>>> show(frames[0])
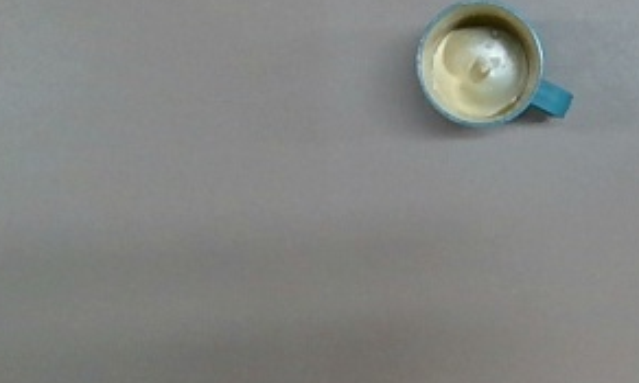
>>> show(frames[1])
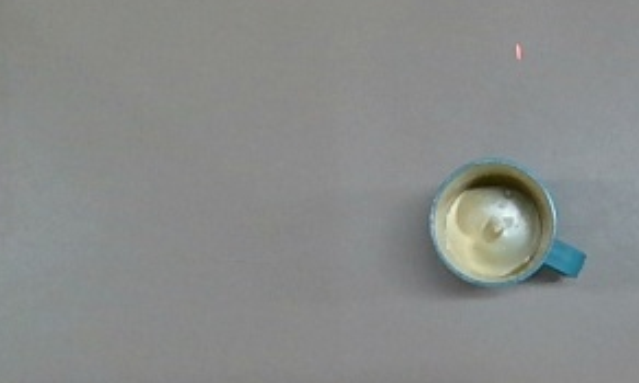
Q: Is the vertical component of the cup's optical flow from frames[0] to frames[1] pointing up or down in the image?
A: down
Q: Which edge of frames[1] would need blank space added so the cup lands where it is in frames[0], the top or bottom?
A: bottom
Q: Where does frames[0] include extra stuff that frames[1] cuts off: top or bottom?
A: bottom
